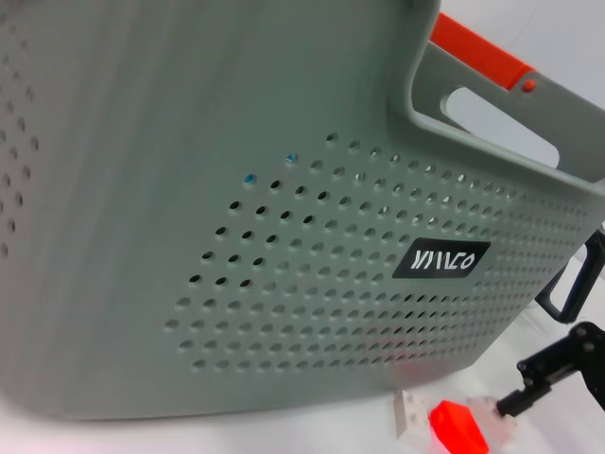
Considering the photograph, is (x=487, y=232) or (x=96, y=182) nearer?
(x=96, y=182)

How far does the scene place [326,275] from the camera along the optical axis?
221 mm

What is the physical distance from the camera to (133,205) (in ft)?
0.54

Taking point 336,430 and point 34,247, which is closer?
point 34,247

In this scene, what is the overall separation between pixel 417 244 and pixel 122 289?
11.9cm

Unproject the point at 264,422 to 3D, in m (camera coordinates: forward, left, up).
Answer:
(0.270, 0.015, -0.090)

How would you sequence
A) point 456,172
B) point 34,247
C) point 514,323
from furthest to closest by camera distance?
point 514,323, point 456,172, point 34,247

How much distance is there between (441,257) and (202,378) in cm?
11.5

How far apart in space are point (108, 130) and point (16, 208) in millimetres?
53

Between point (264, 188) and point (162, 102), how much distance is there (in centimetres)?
4.4

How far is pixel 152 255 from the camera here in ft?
0.58

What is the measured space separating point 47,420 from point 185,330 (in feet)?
0.21

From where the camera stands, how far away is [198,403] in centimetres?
23.5

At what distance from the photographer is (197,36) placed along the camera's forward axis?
141mm

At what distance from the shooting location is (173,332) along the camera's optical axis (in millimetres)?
201

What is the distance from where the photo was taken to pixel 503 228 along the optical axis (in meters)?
0.27

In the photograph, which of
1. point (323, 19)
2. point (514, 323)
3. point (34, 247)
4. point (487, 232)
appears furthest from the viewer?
point (514, 323)

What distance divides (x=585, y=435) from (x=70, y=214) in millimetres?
406

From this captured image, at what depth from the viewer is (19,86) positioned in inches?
7.03

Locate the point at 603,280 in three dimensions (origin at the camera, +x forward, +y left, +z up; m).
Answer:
(0.877, -0.463, -0.075)

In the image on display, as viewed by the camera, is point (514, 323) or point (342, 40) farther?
point (514, 323)

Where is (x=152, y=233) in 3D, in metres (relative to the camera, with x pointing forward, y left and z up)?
(0.171, 0.043, -0.001)

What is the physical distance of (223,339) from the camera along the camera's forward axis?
21.6 centimetres
